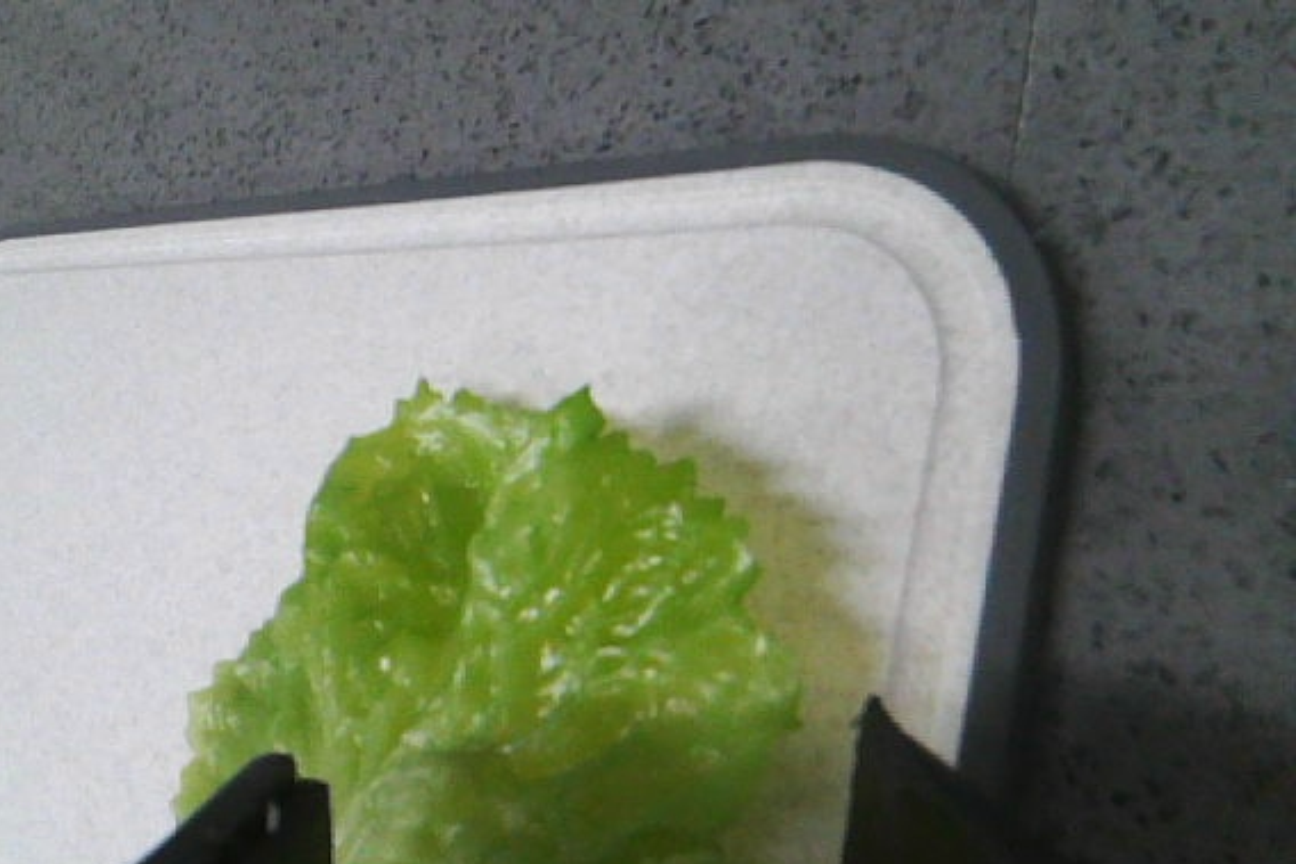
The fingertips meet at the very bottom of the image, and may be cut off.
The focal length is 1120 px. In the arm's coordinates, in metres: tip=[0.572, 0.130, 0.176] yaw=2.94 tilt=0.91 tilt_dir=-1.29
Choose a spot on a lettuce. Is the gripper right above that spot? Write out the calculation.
Lettuce: at (512, 773)
Going straight down, the gripper lands at: (681, 851)
Offset right in the image ≈ -0.022 m
Offset up in the image ≈ 0.012 m
Image right, in the arm's axes = (cos(yaw), sin(yaw)) = (cos(2.94), sin(2.94)) = (-0.980, 0.200)
Image up, in the arm's axes = (-sin(yaw), cos(yaw)) = (-0.200, -0.980)
Move = offset right * image right + offset up * image up = -0.022 * (-0.980, 0.200) + 0.012 * (-0.200, -0.980) = (0.019, -0.016) m
New position = tip + move = (0.572, 0.130) + (0.019, -0.016) = (0.591, 0.114) m
Length of the move = sqrt(0.019^2 + (-0.016)^2) = 0.025 m
Lined up (within 0.02 m)? 0.025 >= 0.02, so no
